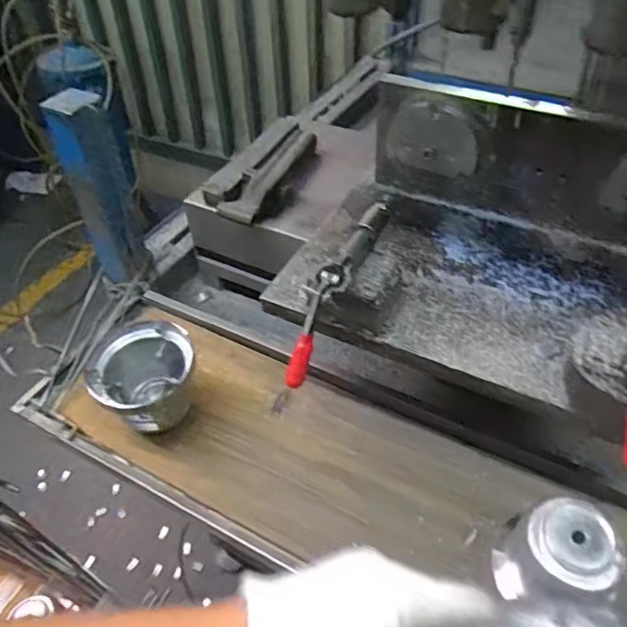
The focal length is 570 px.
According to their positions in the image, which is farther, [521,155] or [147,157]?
[147,157]

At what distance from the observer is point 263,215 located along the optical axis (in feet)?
2.076

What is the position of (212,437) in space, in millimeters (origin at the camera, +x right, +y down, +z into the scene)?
(-96, 118, 548)

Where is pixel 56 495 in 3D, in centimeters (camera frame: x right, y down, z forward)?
(-58.7, 41.4, 132.9)

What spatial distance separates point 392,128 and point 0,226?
1800mm

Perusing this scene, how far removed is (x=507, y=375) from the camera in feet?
1.371

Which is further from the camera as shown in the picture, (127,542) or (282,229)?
(127,542)

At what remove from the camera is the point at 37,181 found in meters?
1.971

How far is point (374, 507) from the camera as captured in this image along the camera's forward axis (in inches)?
19.53

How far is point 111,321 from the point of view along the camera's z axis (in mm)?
638

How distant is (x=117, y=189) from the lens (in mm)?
585

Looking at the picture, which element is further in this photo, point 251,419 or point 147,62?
point 147,62

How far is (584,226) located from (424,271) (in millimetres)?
163

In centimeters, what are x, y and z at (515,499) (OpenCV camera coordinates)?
(17.1, 15.6, 47.8)

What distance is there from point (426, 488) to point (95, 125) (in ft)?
1.465

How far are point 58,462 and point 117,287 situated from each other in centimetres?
91.1

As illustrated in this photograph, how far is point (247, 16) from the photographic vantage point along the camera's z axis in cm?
151.1

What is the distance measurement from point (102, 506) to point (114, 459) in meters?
0.885

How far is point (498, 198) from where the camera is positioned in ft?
1.780

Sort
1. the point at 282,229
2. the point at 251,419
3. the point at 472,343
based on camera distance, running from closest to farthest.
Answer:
the point at 472,343, the point at 251,419, the point at 282,229

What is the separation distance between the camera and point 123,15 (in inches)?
63.12

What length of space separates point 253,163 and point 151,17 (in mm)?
1226

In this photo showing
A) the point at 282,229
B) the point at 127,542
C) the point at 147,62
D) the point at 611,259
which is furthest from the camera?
the point at 147,62
